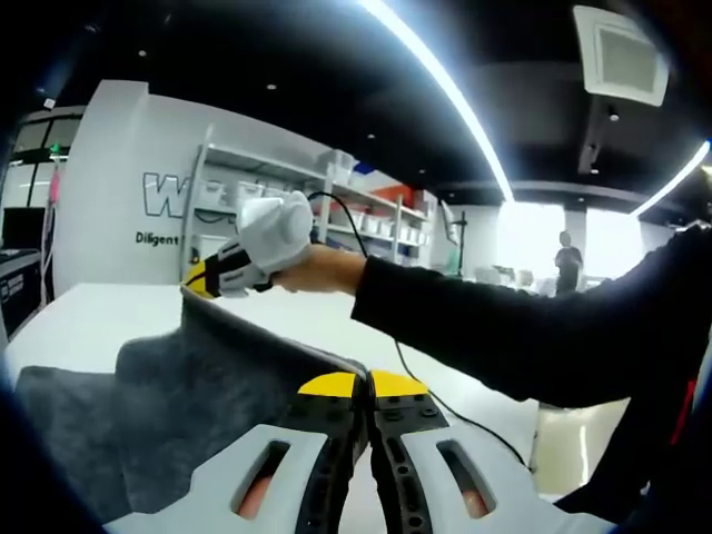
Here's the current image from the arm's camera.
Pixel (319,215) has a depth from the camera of 3317mm.
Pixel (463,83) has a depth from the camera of 1895mm.
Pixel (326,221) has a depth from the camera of 2667mm.
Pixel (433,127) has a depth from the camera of 2748mm.
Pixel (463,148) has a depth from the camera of 3185mm.
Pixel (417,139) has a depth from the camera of 3105mm.
